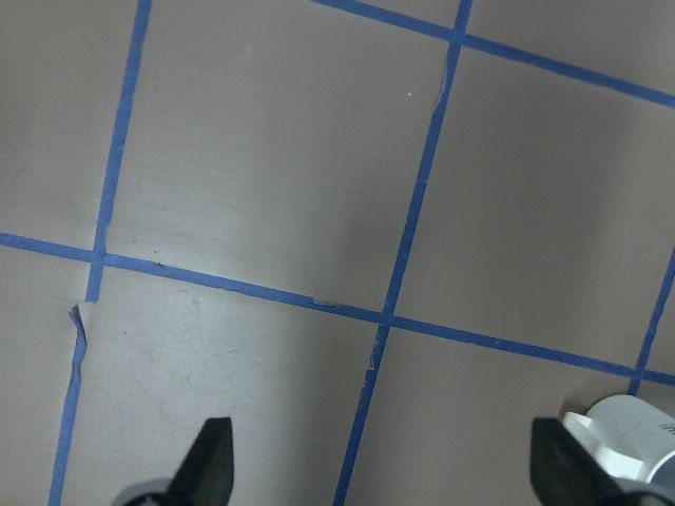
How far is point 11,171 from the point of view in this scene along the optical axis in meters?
0.38

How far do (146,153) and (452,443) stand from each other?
0.36m

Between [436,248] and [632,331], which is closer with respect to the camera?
[436,248]

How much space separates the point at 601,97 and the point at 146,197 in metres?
0.38

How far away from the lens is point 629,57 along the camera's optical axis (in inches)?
16.02

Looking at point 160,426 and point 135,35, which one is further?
point 160,426

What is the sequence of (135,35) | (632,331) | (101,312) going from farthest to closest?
(632,331)
(101,312)
(135,35)

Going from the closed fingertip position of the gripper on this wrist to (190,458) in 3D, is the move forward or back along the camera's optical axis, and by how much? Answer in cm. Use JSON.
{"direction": "back", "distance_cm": 3.9}

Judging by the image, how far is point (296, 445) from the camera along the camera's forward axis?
0.43m

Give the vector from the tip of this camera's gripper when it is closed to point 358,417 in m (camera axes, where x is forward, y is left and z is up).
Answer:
(0.270, -0.003, -0.086)

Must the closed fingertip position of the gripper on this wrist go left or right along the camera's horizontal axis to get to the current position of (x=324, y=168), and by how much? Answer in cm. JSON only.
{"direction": "left", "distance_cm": 2.5}

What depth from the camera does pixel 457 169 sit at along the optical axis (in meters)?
0.41

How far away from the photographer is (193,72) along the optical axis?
38.0 centimetres

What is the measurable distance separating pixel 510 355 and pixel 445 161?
0.595 ft

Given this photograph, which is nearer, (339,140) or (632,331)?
(339,140)

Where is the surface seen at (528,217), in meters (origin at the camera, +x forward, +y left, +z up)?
(0.418, -0.161, 0.032)

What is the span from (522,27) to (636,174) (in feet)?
0.52

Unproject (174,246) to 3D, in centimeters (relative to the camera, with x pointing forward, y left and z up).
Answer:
(39.7, 13.4, 0.7)

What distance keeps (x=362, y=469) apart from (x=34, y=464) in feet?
0.92

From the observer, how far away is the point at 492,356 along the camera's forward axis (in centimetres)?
43.3

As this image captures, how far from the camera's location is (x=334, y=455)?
1.422 feet

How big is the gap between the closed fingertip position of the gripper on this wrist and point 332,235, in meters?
0.26

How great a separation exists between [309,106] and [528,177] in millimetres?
193

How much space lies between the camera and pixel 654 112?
415 millimetres

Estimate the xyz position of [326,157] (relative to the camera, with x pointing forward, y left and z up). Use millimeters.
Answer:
(397, 11, 79)

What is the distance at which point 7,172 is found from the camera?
378 mm

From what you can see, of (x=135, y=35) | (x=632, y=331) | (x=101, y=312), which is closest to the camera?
(x=135, y=35)
